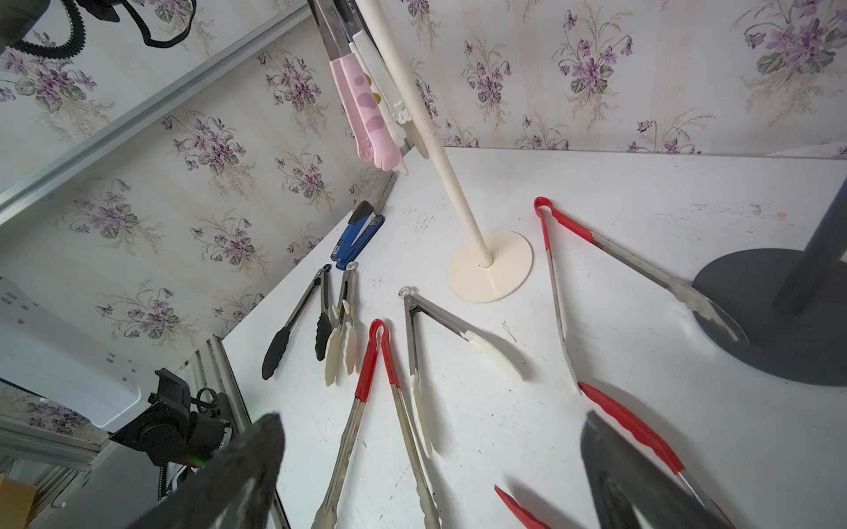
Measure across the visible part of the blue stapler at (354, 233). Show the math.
Actual size: about 13.9 cm
Opposite edges: (334, 260), (373, 210)
Size in pixels = sqrt((373 - 334)^2 + (260 - 210)^2) = 63 px
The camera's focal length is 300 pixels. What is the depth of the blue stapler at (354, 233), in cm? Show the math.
Depth = focal length * actual size / size in pixels = 300 * 13.9 / 63 = 66.2 cm
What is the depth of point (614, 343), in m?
0.332
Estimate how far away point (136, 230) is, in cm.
58.9
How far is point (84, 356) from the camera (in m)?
0.333
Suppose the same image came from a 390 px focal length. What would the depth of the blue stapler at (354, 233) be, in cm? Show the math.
Depth = focal length * actual size / size in pixels = 390 * 13.9 / 63 = 86.0 cm
